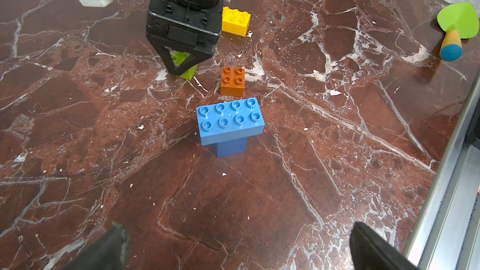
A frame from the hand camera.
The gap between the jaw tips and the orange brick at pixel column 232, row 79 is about 8.5 inches.
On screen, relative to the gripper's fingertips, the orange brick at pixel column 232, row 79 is higher.
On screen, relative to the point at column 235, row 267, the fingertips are higher.
